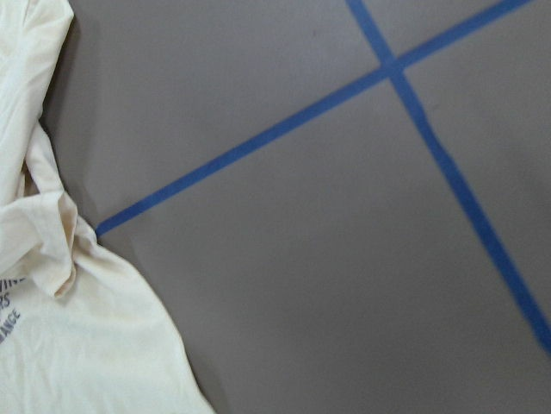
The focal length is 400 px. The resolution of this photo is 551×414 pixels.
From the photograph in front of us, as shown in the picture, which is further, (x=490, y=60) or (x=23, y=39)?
(x=23, y=39)

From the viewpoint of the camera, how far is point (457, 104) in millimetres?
248

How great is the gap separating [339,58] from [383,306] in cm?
16.8

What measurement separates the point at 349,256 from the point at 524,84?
148mm

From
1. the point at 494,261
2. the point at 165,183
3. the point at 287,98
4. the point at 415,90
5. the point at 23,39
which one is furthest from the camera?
the point at 23,39

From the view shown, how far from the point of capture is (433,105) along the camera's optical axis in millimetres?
253

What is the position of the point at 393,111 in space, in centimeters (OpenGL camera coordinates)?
(7.6, 6.1, -26.0)

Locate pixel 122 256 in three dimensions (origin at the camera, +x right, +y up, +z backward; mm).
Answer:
(-122, -40, -315)

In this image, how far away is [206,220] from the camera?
0.968 ft

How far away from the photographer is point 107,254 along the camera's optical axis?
311mm

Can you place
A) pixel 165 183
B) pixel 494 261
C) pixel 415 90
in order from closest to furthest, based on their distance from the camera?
pixel 494 261
pixel 415 90
pixel 165 183

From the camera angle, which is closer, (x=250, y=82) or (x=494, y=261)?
(x=494, y=261)

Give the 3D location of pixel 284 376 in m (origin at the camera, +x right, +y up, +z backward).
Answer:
(0.005, -0.114, -0.267)

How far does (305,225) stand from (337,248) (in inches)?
1.07

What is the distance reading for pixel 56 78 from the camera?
1.165 ft

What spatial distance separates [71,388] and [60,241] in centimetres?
11.6

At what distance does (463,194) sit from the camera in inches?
9.55

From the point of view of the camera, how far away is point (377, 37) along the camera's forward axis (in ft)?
0.878

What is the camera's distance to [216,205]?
293 mm

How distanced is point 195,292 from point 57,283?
0.396 ft

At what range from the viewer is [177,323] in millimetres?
294

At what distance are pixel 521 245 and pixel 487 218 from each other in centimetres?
2.3

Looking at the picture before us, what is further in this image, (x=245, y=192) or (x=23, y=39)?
(x=23, y=39)
